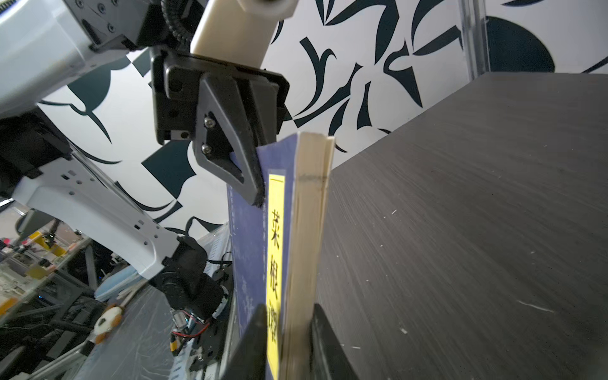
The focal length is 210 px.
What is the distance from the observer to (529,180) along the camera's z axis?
278 millimetres

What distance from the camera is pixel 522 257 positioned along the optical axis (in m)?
0.23

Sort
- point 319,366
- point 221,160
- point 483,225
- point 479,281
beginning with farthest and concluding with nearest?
point 483,225 > point 479,281 > point 221,160 > point 319,366

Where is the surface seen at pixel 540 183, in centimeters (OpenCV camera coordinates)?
(31.6, -1.1, 26.8)

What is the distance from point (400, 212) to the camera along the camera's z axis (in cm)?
35.5

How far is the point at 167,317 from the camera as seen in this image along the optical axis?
503 mm

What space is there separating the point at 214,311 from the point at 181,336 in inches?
2.52

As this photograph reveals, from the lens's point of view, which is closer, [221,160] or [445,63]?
[221,160]

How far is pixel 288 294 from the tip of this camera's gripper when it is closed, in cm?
2.3

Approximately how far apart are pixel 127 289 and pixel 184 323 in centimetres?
45.4

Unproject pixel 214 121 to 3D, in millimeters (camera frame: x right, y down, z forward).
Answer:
(-50, -44, 143)

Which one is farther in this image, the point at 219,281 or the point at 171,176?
the point at 171,176

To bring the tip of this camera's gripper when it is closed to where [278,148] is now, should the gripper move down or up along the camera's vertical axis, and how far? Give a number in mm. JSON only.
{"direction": "up", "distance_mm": 67}

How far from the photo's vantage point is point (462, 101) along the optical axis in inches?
18.76

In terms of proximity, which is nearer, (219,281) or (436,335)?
(436,335)

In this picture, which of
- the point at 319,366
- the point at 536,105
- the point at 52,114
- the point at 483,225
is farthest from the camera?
the point at 52,114

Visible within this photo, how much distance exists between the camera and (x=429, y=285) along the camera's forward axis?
25.4cm

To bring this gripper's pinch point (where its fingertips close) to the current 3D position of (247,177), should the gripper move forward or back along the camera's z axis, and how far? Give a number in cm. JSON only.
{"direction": "forward", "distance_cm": 2.8}

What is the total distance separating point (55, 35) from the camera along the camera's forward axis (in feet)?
0.63

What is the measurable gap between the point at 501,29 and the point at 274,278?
2.334 feet

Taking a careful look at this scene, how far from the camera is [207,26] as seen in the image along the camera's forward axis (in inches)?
5.15

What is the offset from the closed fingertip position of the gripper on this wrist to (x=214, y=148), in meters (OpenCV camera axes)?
(-0.053, -0.079, 0.058)

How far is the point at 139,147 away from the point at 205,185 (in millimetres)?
194

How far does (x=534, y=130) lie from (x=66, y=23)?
0.59 m

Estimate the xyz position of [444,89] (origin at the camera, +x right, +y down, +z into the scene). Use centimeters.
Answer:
(42.2, -26.2, 58.1)

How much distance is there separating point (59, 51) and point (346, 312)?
0.41 metres

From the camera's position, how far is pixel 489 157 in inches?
13.25
